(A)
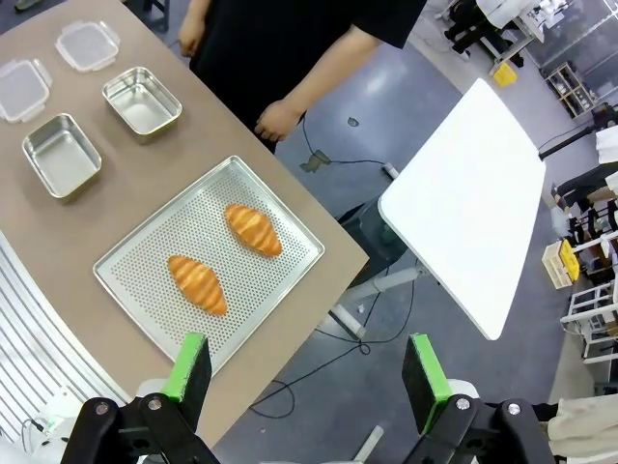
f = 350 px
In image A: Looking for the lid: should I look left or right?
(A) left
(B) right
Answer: A
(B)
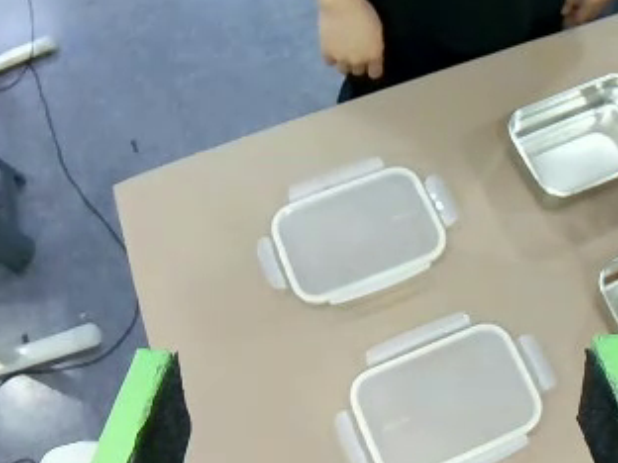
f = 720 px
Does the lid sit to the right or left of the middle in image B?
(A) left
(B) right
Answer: B
